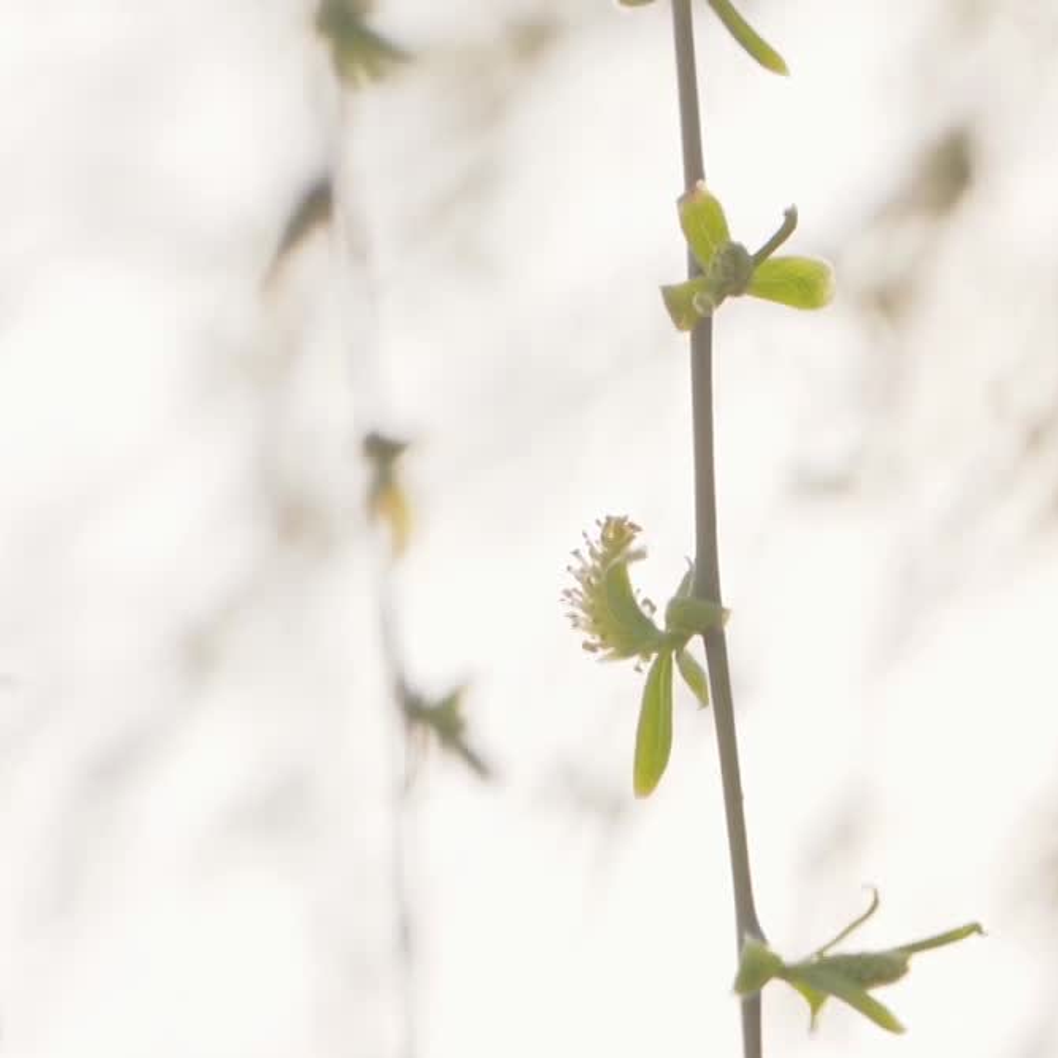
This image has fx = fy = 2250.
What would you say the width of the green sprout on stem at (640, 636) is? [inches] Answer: The green sprout on stem at (640, 636): about 0.5 in.
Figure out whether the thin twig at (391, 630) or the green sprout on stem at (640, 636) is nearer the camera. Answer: The green sprout on stem sits closer.
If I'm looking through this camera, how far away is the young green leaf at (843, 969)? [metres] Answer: 0.194 m or so.
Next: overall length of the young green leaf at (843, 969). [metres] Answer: Maybe 0.022 m.
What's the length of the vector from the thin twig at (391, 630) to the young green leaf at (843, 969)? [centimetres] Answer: Roughly 8.8 cm.
